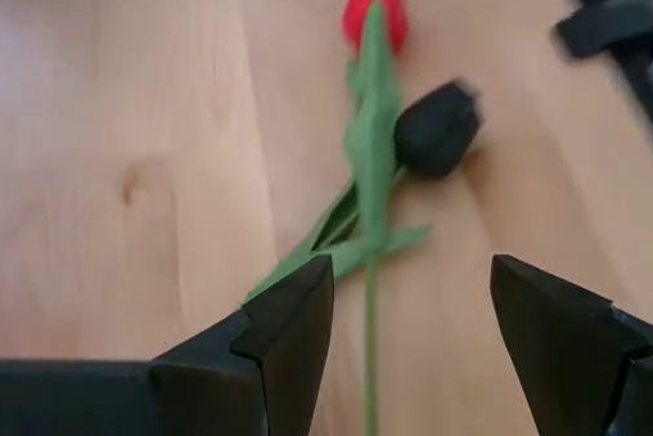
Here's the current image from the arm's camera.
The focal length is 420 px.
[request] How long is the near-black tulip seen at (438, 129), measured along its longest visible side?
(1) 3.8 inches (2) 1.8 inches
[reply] (2)
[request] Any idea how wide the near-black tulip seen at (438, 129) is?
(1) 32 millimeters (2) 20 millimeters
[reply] (1)
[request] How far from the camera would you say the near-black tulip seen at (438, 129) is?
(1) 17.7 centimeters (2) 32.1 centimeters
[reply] (1)
